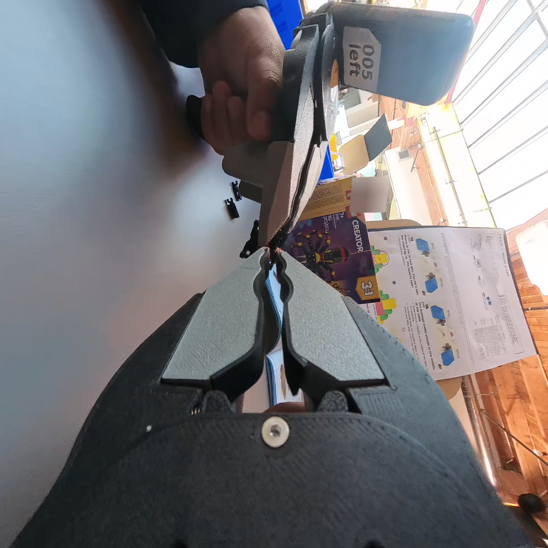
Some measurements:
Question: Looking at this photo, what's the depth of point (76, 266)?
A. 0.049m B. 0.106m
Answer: B

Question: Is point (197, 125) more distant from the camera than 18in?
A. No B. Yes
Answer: A

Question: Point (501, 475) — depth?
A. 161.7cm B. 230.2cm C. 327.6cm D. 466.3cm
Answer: D

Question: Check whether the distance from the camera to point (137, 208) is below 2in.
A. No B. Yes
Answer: A

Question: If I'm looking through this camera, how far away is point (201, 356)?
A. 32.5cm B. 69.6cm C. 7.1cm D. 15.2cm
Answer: C

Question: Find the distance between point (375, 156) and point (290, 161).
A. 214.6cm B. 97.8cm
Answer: A

